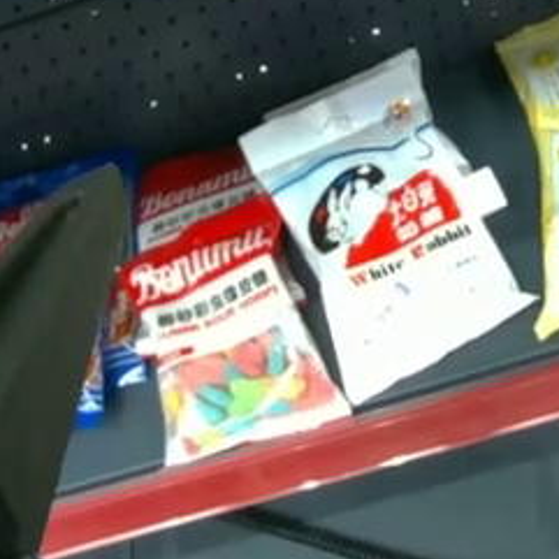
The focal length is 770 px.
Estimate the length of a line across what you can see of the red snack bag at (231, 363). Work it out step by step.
True span ≈ 15.6 cm
Opposite edges: (184, 234), (259, 439)
Apparent span = √((259 − 184)² + (439 − 234)²) = 218 px
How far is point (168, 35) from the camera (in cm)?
57.5
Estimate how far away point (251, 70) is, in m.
0.610
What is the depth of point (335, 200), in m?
0.530
